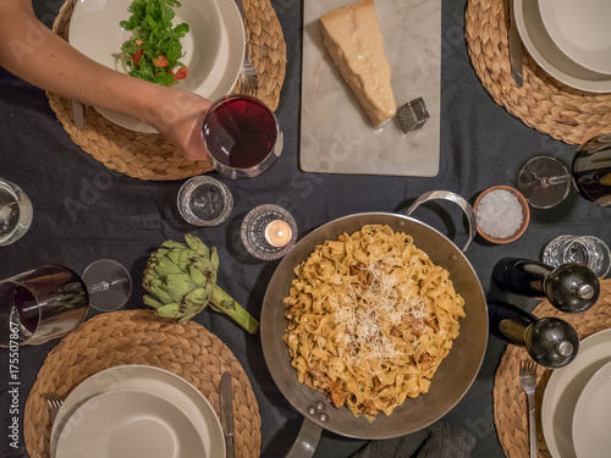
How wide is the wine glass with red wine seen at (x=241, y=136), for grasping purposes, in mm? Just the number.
98

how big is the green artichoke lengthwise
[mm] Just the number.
157

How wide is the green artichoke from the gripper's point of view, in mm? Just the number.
101

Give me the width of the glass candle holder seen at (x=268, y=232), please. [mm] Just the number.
76

